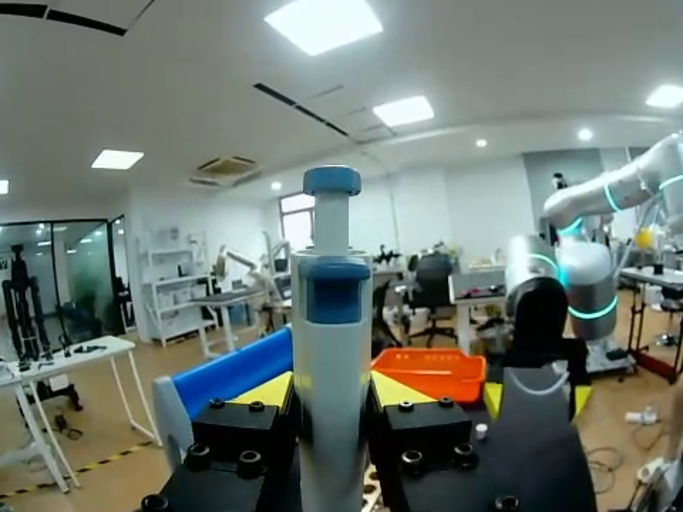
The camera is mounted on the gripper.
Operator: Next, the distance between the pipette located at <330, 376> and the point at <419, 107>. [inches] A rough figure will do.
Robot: 136 inches
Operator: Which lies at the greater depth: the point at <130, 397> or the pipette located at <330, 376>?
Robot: the point at <130, 397>
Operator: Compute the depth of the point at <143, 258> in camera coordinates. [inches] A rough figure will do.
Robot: 159 inches
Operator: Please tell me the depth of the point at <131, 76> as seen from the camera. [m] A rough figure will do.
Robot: 1.56 meters
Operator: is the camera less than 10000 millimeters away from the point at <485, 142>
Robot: yep
